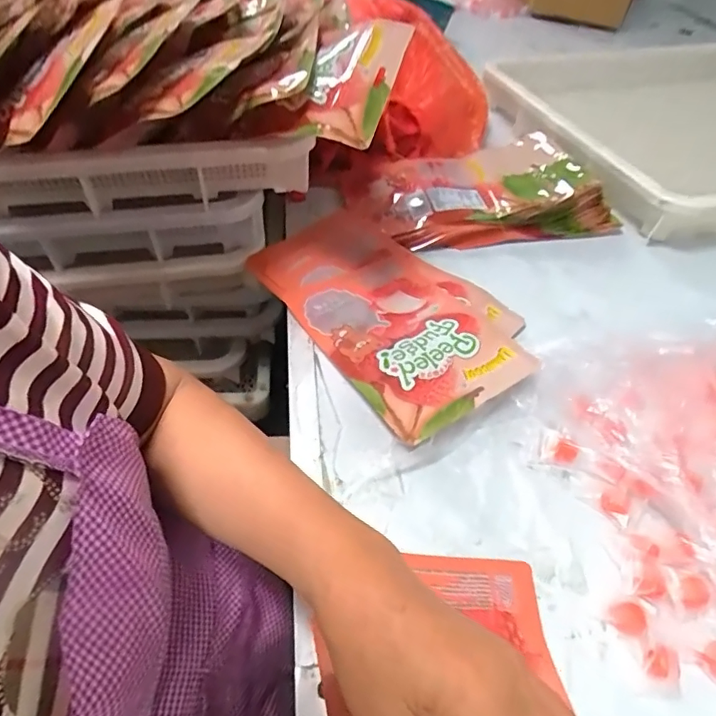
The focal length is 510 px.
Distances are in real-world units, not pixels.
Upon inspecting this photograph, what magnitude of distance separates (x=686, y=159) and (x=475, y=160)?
0.449m

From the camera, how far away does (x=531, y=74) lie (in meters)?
0.909

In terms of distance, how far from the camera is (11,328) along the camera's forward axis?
0.212 m

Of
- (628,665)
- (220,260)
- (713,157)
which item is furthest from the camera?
(713,157)

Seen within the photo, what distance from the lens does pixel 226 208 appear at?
1.647 feet

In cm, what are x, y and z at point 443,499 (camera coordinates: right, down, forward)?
(6.7, 11.1, 40.1)

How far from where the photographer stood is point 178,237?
1.786 feet

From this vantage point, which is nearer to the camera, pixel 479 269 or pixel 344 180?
pixel 479 269

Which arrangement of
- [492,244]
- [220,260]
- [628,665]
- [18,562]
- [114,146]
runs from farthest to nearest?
[492,244] → [220,260] → [114,146] → [628,665] → [18,562]

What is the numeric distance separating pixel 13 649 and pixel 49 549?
37mm

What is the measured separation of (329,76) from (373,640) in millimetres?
426

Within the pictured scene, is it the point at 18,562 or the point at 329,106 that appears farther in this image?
the point at 329,106

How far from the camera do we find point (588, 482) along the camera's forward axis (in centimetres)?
41.2

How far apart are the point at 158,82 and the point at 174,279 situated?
0.668 ft

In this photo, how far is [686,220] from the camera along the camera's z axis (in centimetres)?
60.9

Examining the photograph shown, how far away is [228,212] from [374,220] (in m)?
0.210

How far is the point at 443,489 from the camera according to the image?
0.406 metres

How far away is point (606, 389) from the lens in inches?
16.17

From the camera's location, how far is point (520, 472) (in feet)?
1.392

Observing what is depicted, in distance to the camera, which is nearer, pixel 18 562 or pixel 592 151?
pixel 18 562

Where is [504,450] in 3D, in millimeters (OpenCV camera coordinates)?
(126, 80, 438)

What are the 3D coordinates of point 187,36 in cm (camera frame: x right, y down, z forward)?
(-16.6, -31.2, 49.4)

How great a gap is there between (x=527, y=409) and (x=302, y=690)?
279 mm
